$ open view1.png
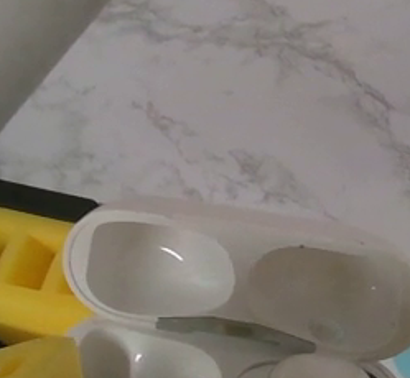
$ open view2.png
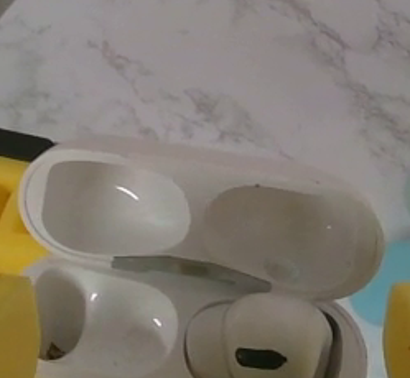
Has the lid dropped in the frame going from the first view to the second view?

no

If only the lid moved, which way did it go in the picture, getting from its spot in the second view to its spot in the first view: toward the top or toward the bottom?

toward the bottom

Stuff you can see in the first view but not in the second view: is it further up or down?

up

